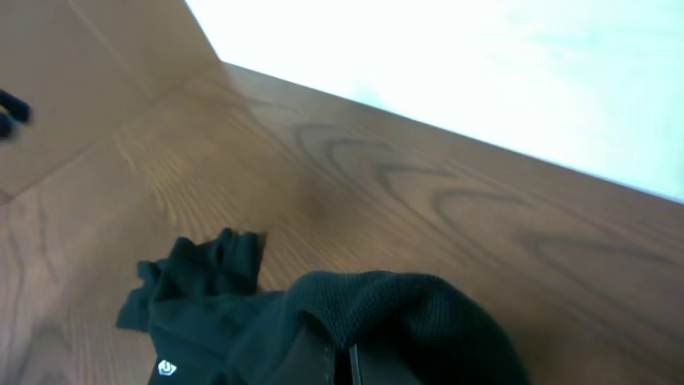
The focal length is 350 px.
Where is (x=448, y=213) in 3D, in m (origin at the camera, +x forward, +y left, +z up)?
(0.383, -0.121, -0.025)

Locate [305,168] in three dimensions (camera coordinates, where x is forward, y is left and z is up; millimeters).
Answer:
(520, 50, 34)

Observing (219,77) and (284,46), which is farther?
(219,77)

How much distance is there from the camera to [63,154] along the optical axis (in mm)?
820

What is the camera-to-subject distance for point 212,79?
89.2 cm

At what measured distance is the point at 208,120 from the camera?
73.6cm

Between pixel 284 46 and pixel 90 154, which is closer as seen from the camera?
pixel 284 46

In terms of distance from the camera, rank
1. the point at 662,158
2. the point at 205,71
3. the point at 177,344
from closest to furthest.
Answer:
1. the point at 662,158
2. the point at 177,344
3. the point at 205,71

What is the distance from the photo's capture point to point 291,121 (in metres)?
0.625

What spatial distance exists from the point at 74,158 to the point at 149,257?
528 millimetres

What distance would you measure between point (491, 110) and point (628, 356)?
258 millimetres

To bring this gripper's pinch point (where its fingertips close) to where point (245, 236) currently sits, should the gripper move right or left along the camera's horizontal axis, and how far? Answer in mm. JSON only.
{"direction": "left", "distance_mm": 120}

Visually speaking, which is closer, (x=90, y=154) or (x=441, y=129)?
(x=441, y=129)

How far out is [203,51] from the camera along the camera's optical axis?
0.939 meters

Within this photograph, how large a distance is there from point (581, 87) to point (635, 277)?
165mm

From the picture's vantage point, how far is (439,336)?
84mm

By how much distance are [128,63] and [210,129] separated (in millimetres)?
343

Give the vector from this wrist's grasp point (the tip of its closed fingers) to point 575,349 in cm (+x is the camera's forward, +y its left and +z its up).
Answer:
(16.9, -18.2, -8.7)

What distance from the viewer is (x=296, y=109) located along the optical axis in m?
0.644

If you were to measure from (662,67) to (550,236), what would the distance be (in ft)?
0.517

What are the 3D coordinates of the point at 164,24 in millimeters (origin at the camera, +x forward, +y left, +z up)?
(856, 435, 416)

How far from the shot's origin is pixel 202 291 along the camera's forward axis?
0.396 m

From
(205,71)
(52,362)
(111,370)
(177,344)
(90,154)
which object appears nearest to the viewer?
(177,344)

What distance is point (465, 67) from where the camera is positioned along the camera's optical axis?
0.377m

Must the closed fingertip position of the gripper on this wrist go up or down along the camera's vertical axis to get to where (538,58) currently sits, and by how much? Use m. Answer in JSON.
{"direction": "up", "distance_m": 0.154}

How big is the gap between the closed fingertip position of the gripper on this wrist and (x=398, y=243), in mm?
292

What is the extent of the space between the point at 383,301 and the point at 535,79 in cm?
32.9
